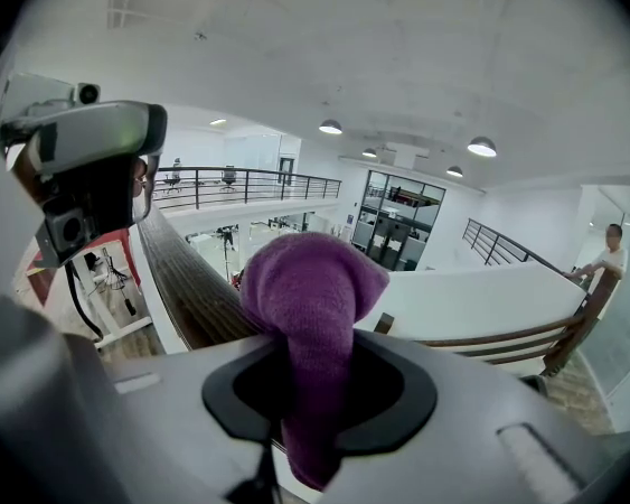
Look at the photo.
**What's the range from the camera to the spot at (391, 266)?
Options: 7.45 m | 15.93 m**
7.45 m

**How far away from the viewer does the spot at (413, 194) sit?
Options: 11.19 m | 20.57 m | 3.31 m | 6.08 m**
6.08 m

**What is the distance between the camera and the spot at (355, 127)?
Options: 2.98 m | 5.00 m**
5.00 m

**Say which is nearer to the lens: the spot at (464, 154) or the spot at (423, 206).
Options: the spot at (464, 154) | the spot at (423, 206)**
the spot at (464, 154)

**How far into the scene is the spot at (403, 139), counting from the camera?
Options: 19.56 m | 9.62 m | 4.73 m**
4.73 m

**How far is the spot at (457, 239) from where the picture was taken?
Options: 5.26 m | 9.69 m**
5.26 m

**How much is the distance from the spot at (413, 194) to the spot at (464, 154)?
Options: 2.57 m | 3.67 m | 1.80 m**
2.57 m

